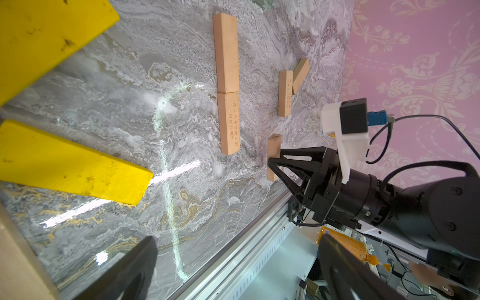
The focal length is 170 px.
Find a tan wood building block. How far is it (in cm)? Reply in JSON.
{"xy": [225, 29], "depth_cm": 18.1}
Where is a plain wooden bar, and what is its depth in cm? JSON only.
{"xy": [285, 77], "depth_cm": 29.2}
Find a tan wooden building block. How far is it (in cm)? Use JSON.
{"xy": [302, 68], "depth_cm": 32.9}
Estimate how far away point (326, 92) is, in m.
0.501
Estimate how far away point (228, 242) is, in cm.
29.0
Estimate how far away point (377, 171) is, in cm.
64.7
